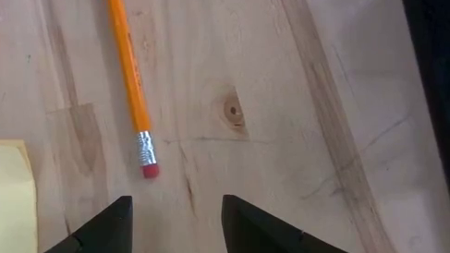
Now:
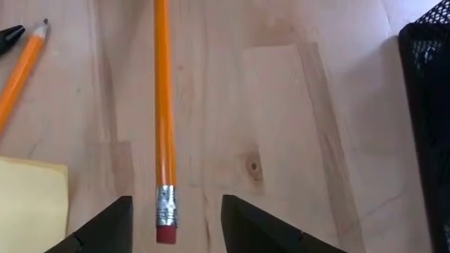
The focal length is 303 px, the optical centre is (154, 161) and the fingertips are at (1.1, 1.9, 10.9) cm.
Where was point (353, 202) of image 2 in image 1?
[350, 135]
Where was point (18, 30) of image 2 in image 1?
out of view
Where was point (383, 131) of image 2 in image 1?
[377, 50]
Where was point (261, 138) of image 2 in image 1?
[238, 79]
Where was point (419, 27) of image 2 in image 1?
out of view
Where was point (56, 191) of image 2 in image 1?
[18, 168]
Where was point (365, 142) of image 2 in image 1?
[358, 65]
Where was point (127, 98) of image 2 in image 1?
[82, 56]
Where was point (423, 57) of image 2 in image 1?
out of view
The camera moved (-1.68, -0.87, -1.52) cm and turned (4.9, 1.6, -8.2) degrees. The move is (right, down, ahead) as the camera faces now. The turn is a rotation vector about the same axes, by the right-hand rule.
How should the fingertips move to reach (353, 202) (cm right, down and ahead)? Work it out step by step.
In image 1: (350, 135)
Lens distortion: small
With the camera's turn undone = (350, 135) rotated by (-4.9, -1.6, 8.2) degrees = (338, 188)
Disparity in x = 338 − 353 = -15 px
Pixels from centre = 338 − 154 = 184 px
Depth = (focal length × move right − pixels from centre × move ahead) ÷ disparity = (303 × (-1.68) − 184 × (-1.52)) ÷ (-15) = (-509.04 − (-279.68)) ÷ (-15) = -229.36 ÷ (-15) = 15.3 cm
Right of the camera ≈ 10.2 cm
Down from the camera ≈ 2.1 cm
Offset = (right, down, depth) − fingertips = (10.2, 2.1, 15.3) − (1.1, 1.9, 10.9) = (9.1, 0.2, 4.4) cm
Between the fingers? no
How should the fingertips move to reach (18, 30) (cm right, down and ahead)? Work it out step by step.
In image 1: out of view, so can't triangulate
Estimated depth ≈ 16.3 cm
Right of the camera ≈ -7.5 cm
Down from the camera ≈ -7.2 cm
Offset = (right, down, depth) − fingertips = (-7.5, -7.2, 16.3) − (1.1, 1.9, 10.9) = (-8.6, -9.1, 5.4) cm
Between the fingers? no
